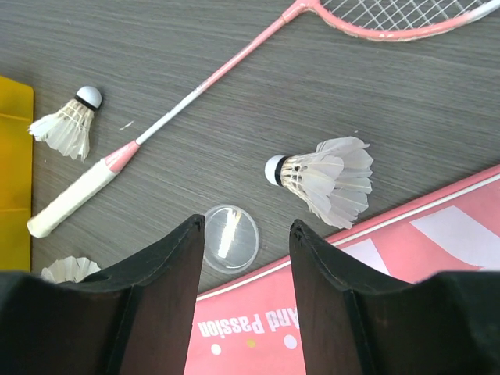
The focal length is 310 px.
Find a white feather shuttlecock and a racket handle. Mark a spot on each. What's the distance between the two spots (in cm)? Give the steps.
White feather shuttlecock: pixel (329, 177), depth ~ 20.2 cm
Racket handle: pixel (98, 176), depth ~ 34.6 cm
Gap across the image ~ 22.6 cm
Depth gap = 34.6 - 20.2 = 14.4 cm
Straight-line distance = sqrt(gap across the image**2 + depth gap**2) = sqrt(22.6**2 + 14.4**2) = 26.8 cm
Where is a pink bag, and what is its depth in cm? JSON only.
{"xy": [245, 333], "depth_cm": 27.5}
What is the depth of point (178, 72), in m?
0.323
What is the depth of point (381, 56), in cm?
24.0
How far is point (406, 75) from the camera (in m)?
0.233
